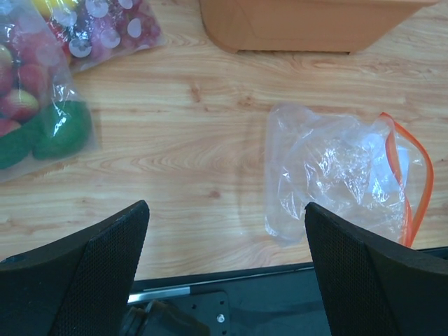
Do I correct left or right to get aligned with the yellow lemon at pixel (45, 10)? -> left
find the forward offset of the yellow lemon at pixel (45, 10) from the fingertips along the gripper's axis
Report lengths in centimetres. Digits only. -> 28.3
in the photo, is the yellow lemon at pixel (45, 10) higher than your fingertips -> yes
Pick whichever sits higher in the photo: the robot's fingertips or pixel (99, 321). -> the robot's fingertips
